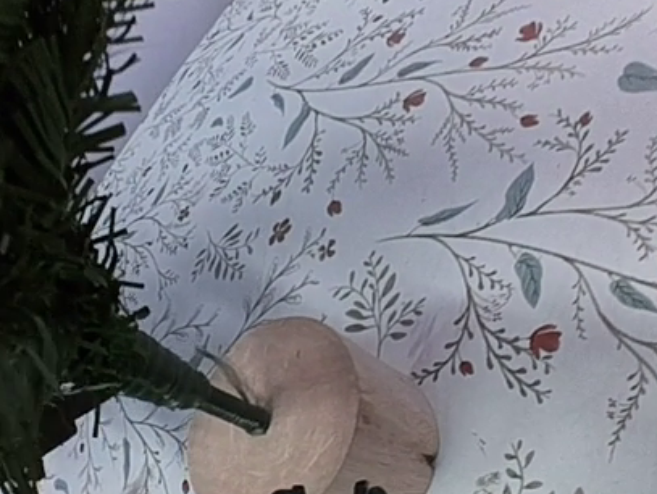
What's the distance between point <464, 180> and point <460, 449>? Answer in centimeters. No need to be exact. Answer in a sentence.
Answer: A string stretched from point <464, 180> to point <460, 449> would measure 12 centimeters.
Would you say point <472, 481> or point <623, 7> is farther from the camera? Answer in a sentence.
Answer: Of point <472, 481> and point <623, 7>, the more remote from the camera is point <623, 7>.
What distance is point <460, 449> from the camera at? Answer in centimeters. No need to be exact. Answer in a sentence.
Answer: Judging by eye, point <460, 449> is 18 centimeters from the camera.
Tell me: point <656, 102> or point <464, 180>, which is nearer the camera? Answer in a sentence.
Answer: Of point <656, 102> and point <464, 180>, the lower depth value goes to point <656, 102>.
